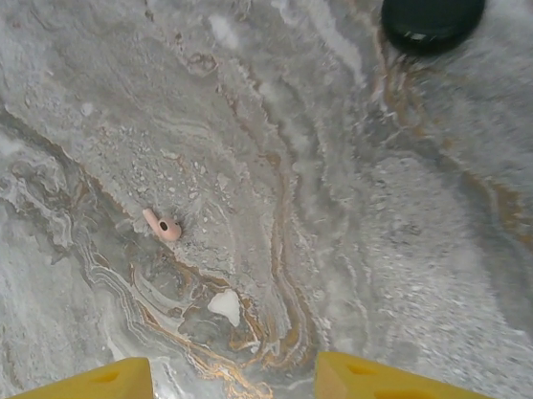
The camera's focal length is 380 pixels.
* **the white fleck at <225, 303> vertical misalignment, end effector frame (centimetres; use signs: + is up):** -6
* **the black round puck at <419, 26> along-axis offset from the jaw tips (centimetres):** 15
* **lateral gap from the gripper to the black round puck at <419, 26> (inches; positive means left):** -4
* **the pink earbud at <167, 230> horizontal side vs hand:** left
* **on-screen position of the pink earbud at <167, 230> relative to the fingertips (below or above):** above
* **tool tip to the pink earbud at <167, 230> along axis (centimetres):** 13
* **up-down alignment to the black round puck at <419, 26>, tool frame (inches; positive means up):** 3
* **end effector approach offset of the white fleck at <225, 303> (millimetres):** 110
